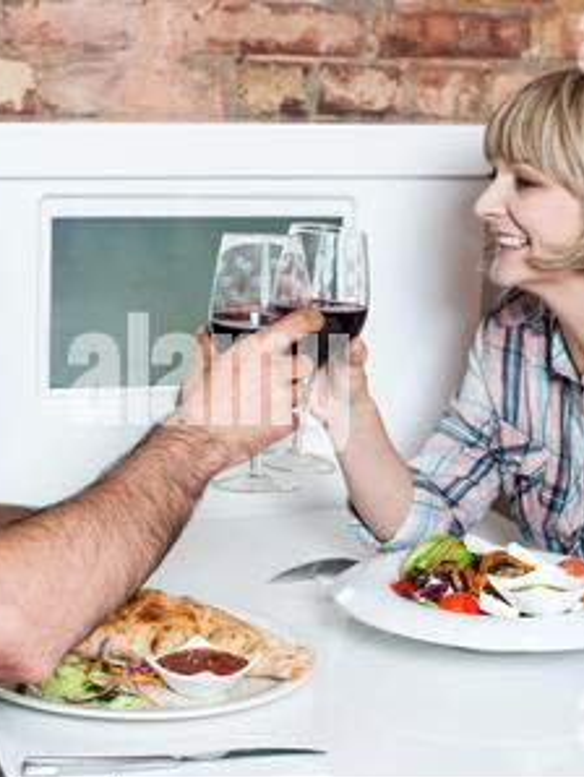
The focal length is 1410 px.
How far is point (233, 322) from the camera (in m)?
1.221
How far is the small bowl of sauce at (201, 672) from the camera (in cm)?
110.4
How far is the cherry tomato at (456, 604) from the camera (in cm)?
124.6
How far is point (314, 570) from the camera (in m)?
1.461
